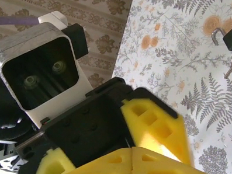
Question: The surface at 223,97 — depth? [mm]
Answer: 372

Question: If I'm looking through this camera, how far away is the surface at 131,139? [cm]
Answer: 17.7

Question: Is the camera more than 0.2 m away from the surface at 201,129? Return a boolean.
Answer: True

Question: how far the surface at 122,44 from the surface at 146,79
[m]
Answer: 0.196

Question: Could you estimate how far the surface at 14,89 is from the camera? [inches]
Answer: 5.5

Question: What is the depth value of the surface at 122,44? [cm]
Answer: 72.5

